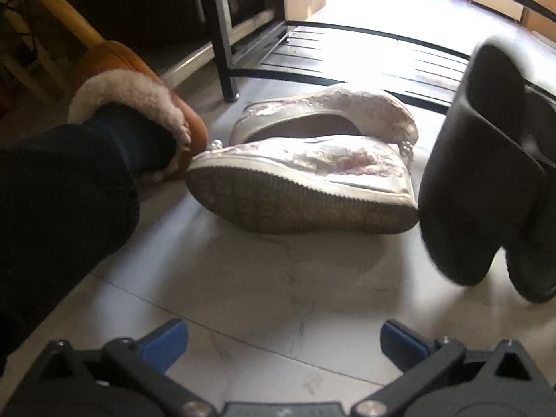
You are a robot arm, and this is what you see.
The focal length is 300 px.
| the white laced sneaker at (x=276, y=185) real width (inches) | 4 |
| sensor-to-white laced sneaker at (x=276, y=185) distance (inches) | 10 |
